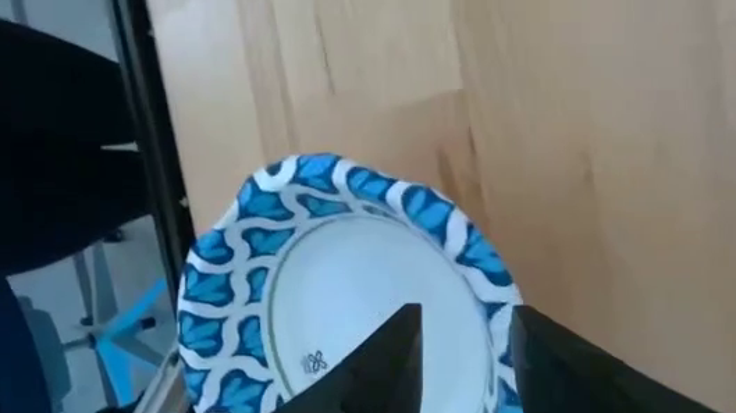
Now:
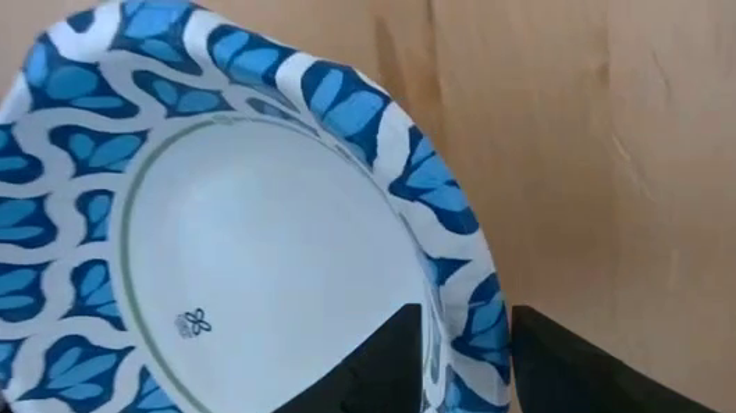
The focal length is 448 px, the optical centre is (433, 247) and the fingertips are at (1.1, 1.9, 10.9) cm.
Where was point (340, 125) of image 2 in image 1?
[424, 223]
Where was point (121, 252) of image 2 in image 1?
[268, 310]
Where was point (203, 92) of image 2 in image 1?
[336, 203]
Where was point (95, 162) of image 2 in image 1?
[262, 248]
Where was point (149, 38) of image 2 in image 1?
[312, 177]
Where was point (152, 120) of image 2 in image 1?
[300, 220]
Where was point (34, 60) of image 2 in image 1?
[244, 192]
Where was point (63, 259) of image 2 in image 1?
[234, 314]
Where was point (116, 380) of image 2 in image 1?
[262, 403]
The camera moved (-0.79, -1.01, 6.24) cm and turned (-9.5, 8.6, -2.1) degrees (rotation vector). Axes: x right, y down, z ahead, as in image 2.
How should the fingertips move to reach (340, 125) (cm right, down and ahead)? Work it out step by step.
In image 1: (424, 223)
Lens distortion: small
Corrected for the turn = (424, 223) rotated by (9.5, -8.6, 2.1) degrees = (357, 145)
Parallax in y = 145 - 125 = 20 px
Pixels from centre = 145 - 247 = -102 px
Depth = (focal length * move down - pixels from centre * move ahead) / parallax = (448 * (-1.01) - (-102) * 6.24) / 20 = (-452.48 - (-636.48)) / 20 = 184 / 20 = 9.2 cm
Right of the camera = (x - centre x) * depth / focal length = (340 - 433) * 9.2 / 448 = -1.9 cm
Down from the camera = (y - centre y) * depth / focal length = (125 - 247) * 9.2 / 448 = -2.5 cm
From the fingertips = (right, down, depth) - fingertips = (-1.9, -2.5, 9.2) - (1.1, 1.9, 10.9) = (-3.0, -4.4, -1.7) cm
If I closed now, would that point be between the fingertips? no
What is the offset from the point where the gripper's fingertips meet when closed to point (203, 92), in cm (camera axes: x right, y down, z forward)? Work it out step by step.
In image 1: (336, 203)
Lens distortion: small
Corrected for the turn = (336, 203) rotated by (9.5, -8.6, 2.1) degrees = (261, 117)
Parallax in x = 261 - 203 = 58 px
Pixels from centre = 261 - 433 = -172 px
Depth = (focal length * move right - pixels from centre * move ahead) / parallax = (448 * (-0.79) - (-172) * 6.24) / 58 = (-353.92 - (-1073.28)) / 58 = 719.36 / 58 = 12.4 cm
Right of the camera = (x - centre x) * depth / focal length = (203 - 433) * 12.4 / 448 = -6.4 cm
Down from the camera = (y - centre y) * depth / focal length = (92 - 247) * 12.4 / 448 = -4.3 cm
From the fingertips = (right, down, depth) - fingertips = (-6.4, -4.3, 12.4) - (1.1, 1.9, 10.9) = (-7.5, -6.2, 1.5) cm
If I closed now, would that point be between the fingertips? no
